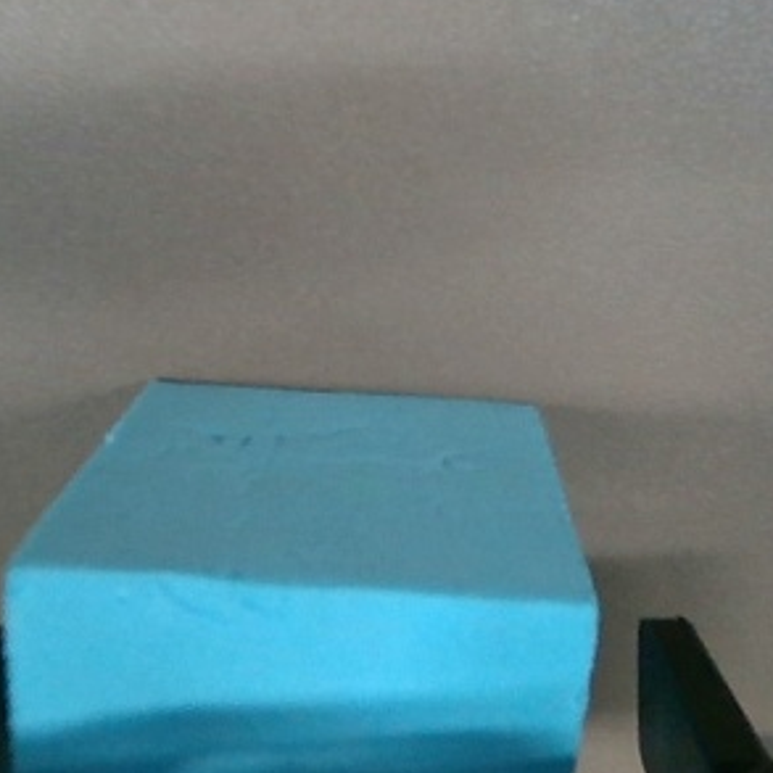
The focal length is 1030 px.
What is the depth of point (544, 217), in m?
0.152
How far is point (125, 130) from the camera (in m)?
0.149
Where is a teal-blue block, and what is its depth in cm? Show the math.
Location: (304, 608)
Edge pixels: (6, 637), (594, 637)
Size in the image = 594 - 6 = 588 px
Actual size ≈ 6.0 cm
Distance from the camera = focal length × actual size / size in the image = 1030 × 6.0 / 588 = 10.5 cm
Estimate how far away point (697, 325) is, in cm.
15.5
